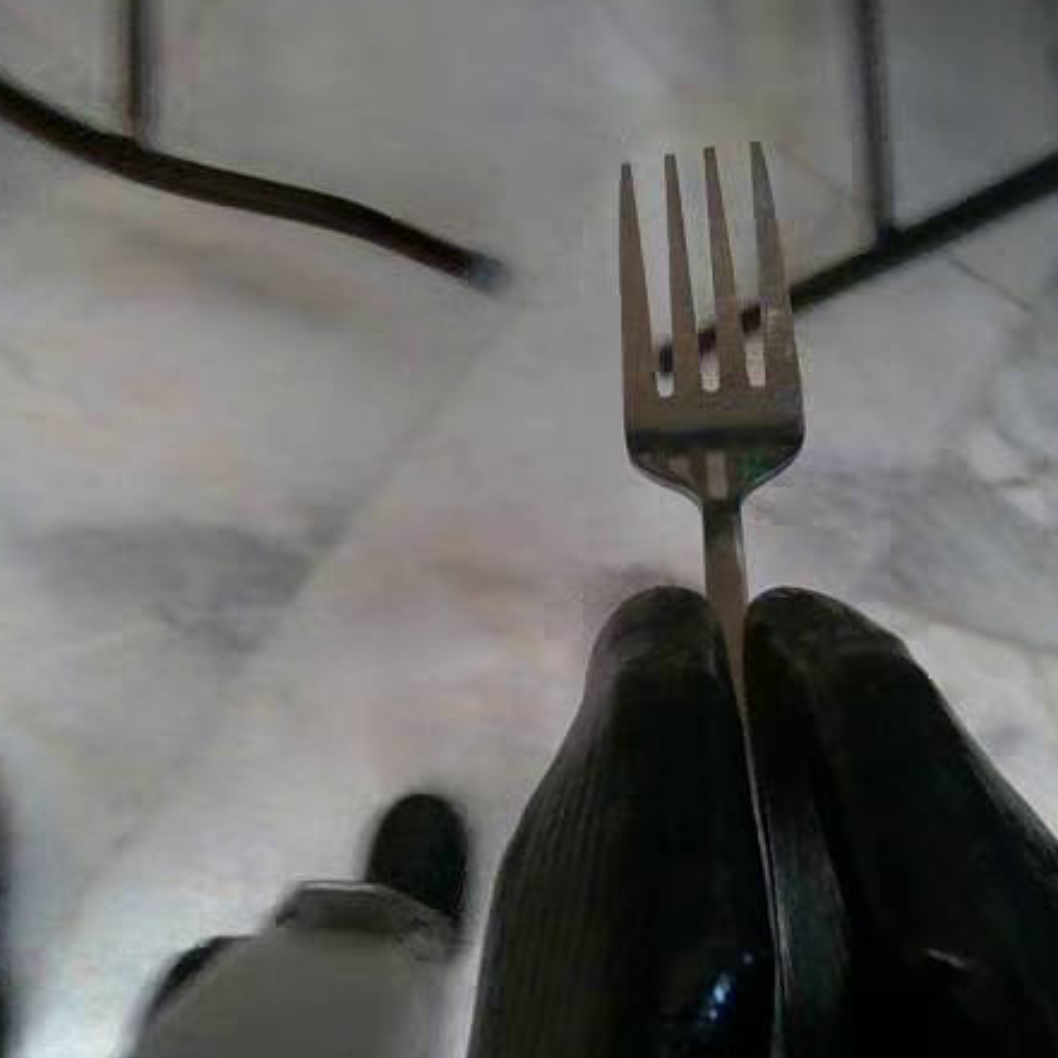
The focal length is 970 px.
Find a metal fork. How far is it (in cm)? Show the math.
Pixel: (708, 442)
Edge pixels: (627, 431), (802, 421)
Apparent size = √((802 - 627)² + (431 - 421)²) = 175 px
Real size ≈ 2.2 cm
Depth = focal length × real size / apparent size = 970 × 2.2 / 175 = 12.2 cm
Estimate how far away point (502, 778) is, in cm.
62.3
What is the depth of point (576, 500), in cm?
65.3
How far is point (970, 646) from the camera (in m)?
0.66
